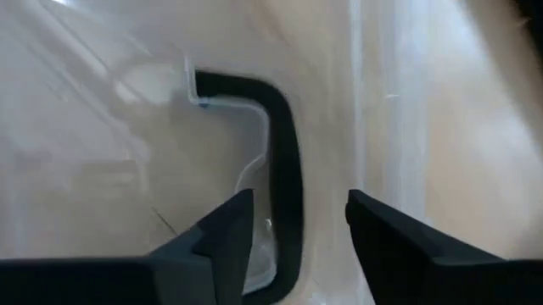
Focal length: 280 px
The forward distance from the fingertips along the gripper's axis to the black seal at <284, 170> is 0.023 m.
